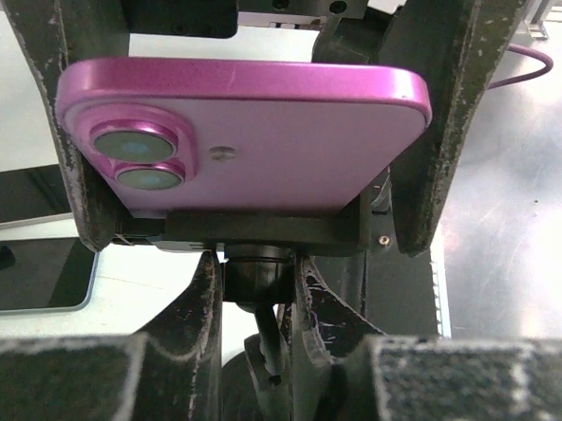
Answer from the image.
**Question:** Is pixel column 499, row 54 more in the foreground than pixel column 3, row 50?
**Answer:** Yes

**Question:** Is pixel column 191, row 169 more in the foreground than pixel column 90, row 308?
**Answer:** Yes

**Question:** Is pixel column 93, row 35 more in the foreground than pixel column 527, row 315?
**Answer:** Yes

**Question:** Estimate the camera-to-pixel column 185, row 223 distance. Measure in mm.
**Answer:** 116

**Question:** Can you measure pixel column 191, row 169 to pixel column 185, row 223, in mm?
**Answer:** 32

